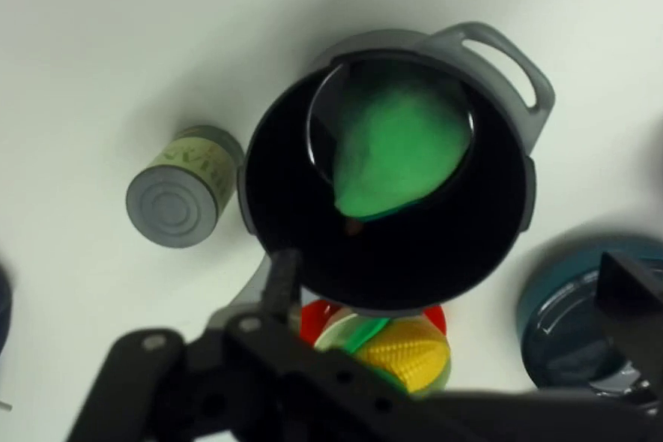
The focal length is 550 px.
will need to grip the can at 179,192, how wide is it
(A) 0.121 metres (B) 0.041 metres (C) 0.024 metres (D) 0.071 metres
B
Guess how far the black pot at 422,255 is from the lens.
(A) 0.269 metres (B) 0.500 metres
A
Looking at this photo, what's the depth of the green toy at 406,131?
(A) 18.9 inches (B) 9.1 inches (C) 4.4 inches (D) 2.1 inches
B
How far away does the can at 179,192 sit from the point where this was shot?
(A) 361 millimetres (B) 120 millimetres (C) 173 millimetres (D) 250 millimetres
D
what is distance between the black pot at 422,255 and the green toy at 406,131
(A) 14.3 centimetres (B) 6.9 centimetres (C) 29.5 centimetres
B
